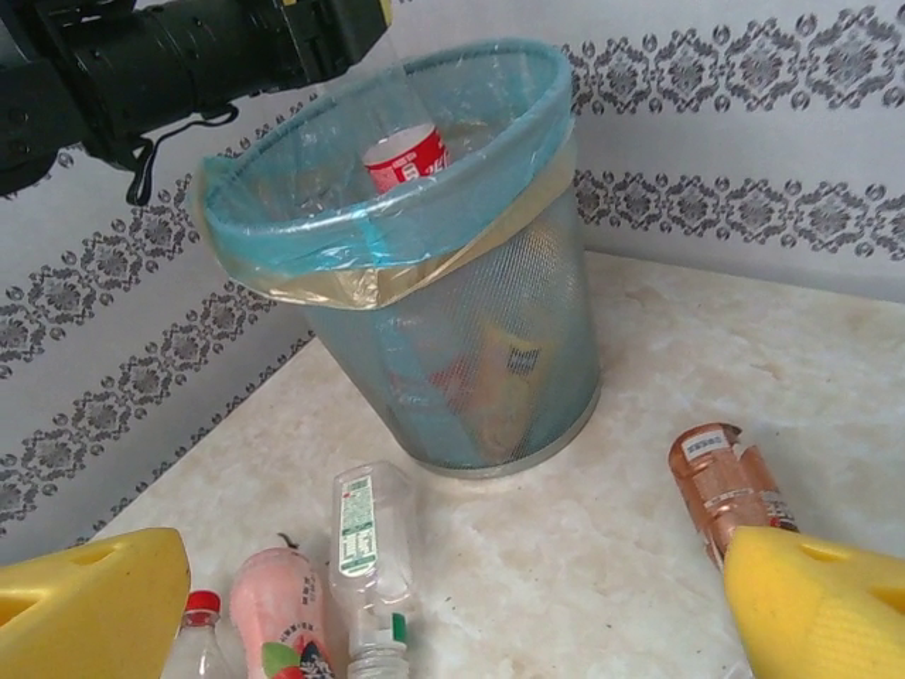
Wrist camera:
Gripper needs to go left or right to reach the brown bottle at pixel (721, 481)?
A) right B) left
A) right
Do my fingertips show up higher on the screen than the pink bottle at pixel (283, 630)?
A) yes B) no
A) yes
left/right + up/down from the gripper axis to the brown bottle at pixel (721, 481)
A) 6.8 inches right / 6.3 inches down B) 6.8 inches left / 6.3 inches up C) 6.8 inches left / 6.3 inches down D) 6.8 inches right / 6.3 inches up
A) 6.8 inches right / 6.3 inches down
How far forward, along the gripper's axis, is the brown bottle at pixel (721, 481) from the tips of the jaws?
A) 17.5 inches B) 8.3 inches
B) 8.3 inches
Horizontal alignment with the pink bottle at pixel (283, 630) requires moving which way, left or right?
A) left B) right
A) left
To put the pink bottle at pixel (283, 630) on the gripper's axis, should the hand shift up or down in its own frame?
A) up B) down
B) down
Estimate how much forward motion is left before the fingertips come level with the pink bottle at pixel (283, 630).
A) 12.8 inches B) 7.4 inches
B) 7.4 inches
